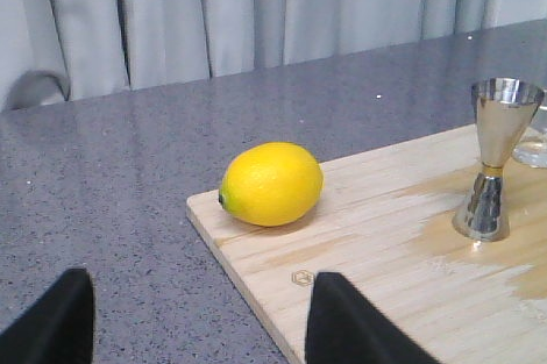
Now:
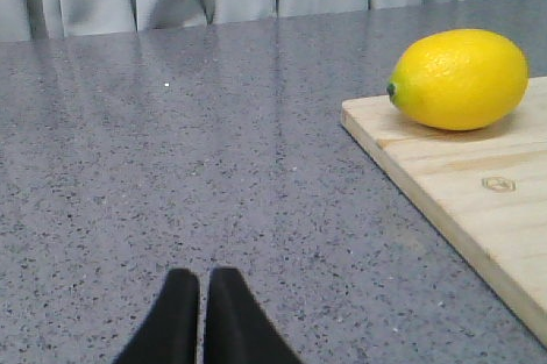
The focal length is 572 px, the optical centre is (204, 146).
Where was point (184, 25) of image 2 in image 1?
[42, 103]
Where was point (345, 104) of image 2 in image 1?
[189, 200]
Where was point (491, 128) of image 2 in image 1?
[301, 219]
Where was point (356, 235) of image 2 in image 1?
[200, 337]
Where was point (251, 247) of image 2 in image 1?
[115, 363]
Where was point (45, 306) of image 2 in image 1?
out of view
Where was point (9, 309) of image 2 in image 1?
out of view
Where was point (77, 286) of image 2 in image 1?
out of view
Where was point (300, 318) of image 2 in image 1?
out of view
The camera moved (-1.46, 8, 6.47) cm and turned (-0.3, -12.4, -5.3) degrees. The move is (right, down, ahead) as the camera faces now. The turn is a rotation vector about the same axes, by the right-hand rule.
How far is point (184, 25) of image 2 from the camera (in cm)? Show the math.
Match in image 1: (42, 103)
Lens distortion: small
Without the rotation = (42, 103) rotated by (0.3, 12.4, 5.3) degrees = (174, 93)
Shift in y = 93 - 25 = 68 px
Pixels from centre = 93 - 146 = -53 px
Depth = (focal length * move down - pixels from centre * move ahead) / shift = (572 * 8 - (-53) * 6.47) / 68 = (4576 - (-342.91)) / 68 = 4918.91 / 68 = 72.3 cm
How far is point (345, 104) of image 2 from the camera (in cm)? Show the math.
Match in image 1: (189, 200)
Lens distortion: small
Without the rotation = (189, 200) rotated by (0.3, 12.4, 5.3) degrees = (309, 202)
Shift in y = 202 - 104 = 98 px
Pixels from centre = 202 - 146 = 56 px
Depth = (focal length * move down - pixels from centre * move ahead) / shift = (572 * 8 - 56 * 6.47) / 98 = (4576 - 362.32) / 98 = 4213.68 / 98 = 43.0 cm
